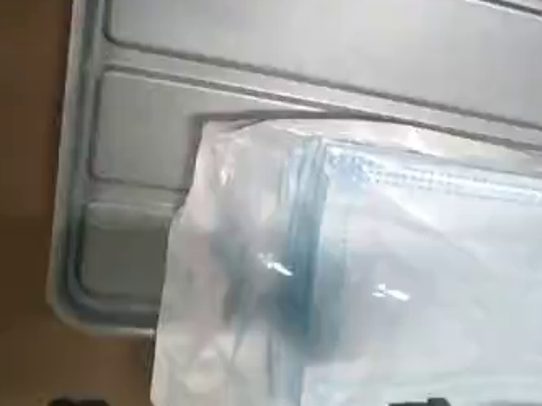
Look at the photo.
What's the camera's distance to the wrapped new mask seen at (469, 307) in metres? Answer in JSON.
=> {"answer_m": 0.216}
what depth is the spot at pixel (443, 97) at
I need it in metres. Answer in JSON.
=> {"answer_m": 0.209}
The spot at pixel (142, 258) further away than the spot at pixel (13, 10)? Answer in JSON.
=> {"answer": true}
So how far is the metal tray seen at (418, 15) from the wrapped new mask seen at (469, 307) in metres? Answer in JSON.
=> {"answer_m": 0.099}
